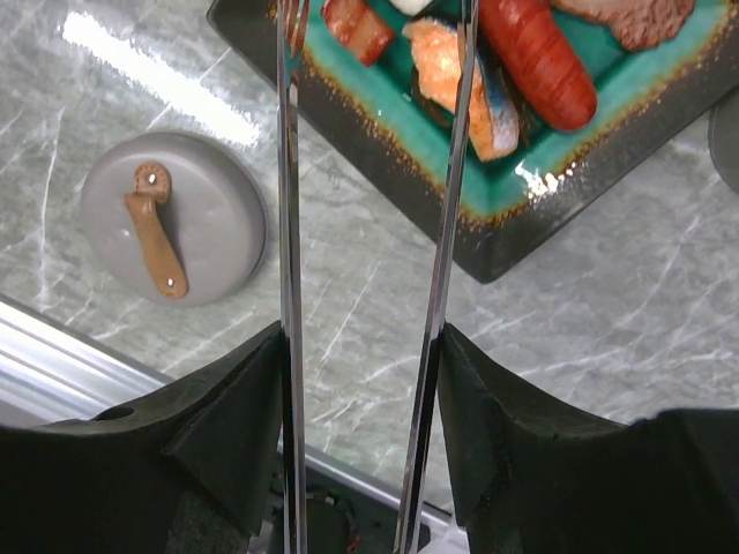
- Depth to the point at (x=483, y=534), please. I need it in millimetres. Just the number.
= 82
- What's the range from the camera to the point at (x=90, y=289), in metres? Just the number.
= 0.311
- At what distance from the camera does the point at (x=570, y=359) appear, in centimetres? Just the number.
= 31.8
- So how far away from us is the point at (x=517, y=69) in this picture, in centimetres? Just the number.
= 21.0
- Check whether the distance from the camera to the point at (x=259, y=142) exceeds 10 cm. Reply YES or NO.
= YES.
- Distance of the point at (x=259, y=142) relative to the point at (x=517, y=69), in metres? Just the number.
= 0.146
